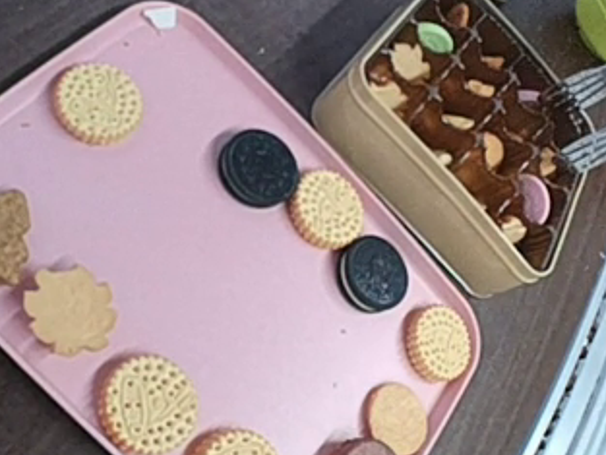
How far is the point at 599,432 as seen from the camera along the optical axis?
0.470 m

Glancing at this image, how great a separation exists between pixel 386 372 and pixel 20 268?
215mm

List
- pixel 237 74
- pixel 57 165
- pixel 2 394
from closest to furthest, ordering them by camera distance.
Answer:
pixel 2 394 → pixel 57 165 → pixel 237 74

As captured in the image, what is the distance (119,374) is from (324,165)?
0.184m

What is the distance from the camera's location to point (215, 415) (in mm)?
315

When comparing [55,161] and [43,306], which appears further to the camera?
[55,161]

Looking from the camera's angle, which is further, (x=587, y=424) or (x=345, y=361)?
(x=587, y=424)

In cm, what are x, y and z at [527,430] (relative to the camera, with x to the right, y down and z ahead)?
(16.3, 13.9, 43.1)

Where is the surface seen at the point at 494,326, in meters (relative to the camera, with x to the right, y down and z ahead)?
(0.136, 0.067, 0.443)

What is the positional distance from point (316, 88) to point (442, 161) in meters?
0.096

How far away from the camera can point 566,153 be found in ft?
1.505

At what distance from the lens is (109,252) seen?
0.314m

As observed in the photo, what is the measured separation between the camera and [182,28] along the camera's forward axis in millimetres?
383

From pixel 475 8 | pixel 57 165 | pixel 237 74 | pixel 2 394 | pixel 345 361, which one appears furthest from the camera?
pixel 475 8

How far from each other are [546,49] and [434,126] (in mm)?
283

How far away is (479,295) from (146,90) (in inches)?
10.04

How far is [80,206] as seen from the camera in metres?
0.315

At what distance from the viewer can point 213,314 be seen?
0.333 metres

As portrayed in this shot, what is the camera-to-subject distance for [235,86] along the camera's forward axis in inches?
15.32

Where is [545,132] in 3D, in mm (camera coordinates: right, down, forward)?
(183, -72, 469)

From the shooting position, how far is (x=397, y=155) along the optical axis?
38.8 cm

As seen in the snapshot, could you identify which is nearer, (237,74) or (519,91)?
(237,74)

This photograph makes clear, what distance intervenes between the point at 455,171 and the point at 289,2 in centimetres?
16.5
